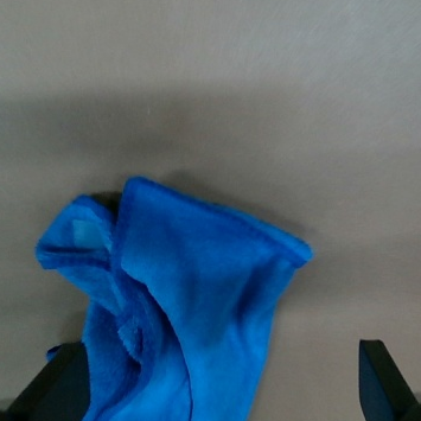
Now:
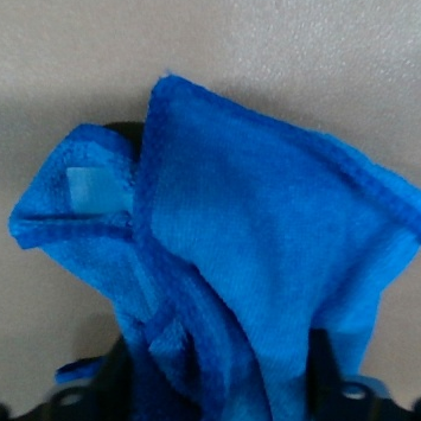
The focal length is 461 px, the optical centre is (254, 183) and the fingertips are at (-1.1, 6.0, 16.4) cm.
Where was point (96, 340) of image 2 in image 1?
[75, 330]
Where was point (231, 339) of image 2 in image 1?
[163, 330]
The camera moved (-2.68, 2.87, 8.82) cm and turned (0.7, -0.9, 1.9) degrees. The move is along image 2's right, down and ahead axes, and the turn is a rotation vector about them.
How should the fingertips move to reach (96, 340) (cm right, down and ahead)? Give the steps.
Same point in image 1: (75, 330)
Lens distortion: small
With the camera's turn undone = (75, 330) rotated by (-0.7, 0.9, -1.9) degrees = (88, 341)
Shift in x = 88 - 96 = -8 px, too small to triangulate
Depth ≈ 14.9 cm
Right of the camera = (x - centre x) * depth / focal length = (96 - 254) * 14.9 / 461 = -5.1 cm
Down from the camera = (y - centre y) * depth / focal length = (340 - 183) * 14.9 / 461 = 5.1 cm
From the fingertips = (right, down, depth) - fingertips = (-5.1, 5.1, 14.9) - (-1.1, 6.0, 16.4) = (-4.0, -0.9, -1.5) cm
Would closing now pinch that exact spot? maybe
